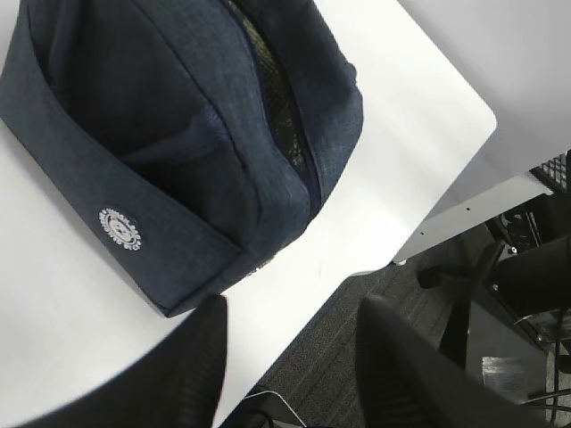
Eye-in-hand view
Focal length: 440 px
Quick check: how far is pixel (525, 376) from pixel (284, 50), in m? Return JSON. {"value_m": 0.437}
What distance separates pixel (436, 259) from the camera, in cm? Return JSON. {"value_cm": 156.9}
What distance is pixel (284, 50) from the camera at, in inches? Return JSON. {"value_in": 11.8}
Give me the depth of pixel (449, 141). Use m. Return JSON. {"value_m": 0.628}
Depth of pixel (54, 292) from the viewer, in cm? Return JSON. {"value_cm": 31.1}
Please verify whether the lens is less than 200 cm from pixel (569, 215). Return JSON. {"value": true}
